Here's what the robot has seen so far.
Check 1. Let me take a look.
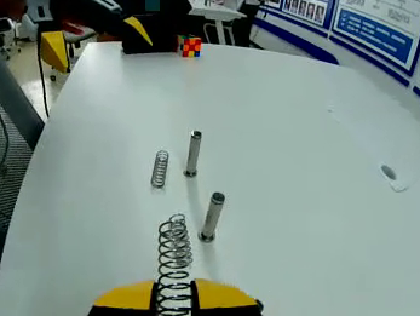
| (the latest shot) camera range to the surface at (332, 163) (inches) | 15.3 |
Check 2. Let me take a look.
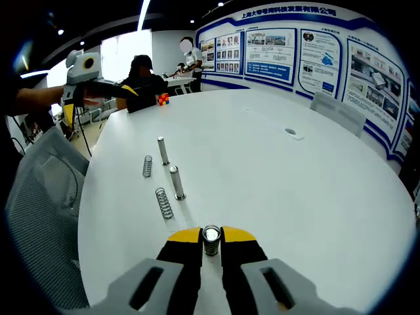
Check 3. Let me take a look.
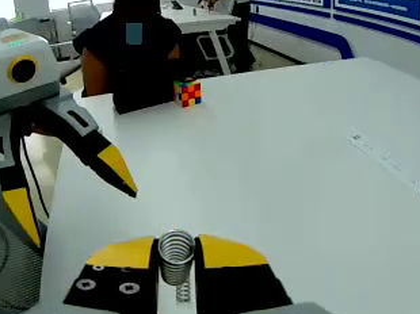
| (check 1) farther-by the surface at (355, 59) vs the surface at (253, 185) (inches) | 75.8 |
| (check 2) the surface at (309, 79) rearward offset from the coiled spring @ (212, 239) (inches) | 50.6 |
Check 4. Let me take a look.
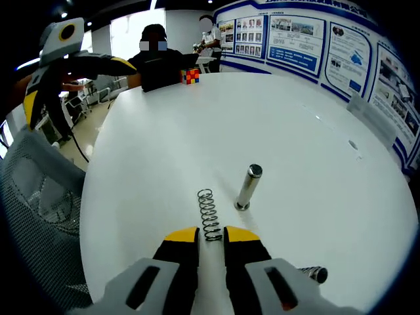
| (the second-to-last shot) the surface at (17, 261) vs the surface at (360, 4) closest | surface at (17, 261) |
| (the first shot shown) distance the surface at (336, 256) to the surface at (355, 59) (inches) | 105.8 |
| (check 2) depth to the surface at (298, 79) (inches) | 60.7 |
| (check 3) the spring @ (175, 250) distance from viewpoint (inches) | 4.7 |
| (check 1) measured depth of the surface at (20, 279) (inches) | 6.4 |
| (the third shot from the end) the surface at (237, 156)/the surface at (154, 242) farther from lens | surface at (237, 156) |
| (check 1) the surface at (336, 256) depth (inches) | 9.8 |
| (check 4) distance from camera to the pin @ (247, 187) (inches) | 4.2 |
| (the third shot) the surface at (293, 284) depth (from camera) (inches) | 11.9 |
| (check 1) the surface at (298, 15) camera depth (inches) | 117.0 |
